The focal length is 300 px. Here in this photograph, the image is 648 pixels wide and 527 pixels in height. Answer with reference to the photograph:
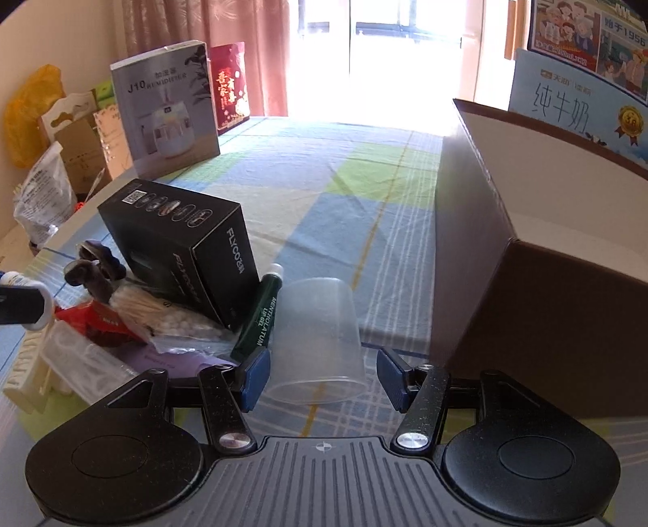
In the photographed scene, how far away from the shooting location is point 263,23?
96.0 cm

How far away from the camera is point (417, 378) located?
3.76 inches

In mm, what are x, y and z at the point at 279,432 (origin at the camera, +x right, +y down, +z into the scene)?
(-25, 85, 154)

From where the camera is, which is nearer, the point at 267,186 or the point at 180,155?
the point at 267,186

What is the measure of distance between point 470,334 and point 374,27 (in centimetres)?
159.0

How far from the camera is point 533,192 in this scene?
0.270 m

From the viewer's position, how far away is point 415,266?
0.797 feet

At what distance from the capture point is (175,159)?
1.235 feet

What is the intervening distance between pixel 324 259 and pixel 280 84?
4.189ft

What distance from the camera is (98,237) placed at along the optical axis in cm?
28.7

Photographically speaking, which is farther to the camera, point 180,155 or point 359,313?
point 180,155

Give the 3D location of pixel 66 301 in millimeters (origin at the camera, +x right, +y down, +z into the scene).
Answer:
(-255, 21, 219)

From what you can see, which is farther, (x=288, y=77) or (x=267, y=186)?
(x=288, y=77)

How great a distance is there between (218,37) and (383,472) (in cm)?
162.4

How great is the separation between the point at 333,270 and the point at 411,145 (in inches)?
12.35

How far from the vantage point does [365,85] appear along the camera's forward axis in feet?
4.261

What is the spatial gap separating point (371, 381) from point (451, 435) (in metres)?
0.060

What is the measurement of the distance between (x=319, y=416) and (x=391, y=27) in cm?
161.4

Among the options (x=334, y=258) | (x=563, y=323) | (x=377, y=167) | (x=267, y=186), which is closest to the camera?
(x=563, y=323)

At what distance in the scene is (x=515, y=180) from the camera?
0.883 ft

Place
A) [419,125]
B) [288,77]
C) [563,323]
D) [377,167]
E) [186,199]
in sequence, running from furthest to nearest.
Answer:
[419,125], [288,77], [377,167], [186,199], [563,323]

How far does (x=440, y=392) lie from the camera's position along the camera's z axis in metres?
0.077

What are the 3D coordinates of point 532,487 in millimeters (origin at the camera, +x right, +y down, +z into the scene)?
(39, 38, 36)
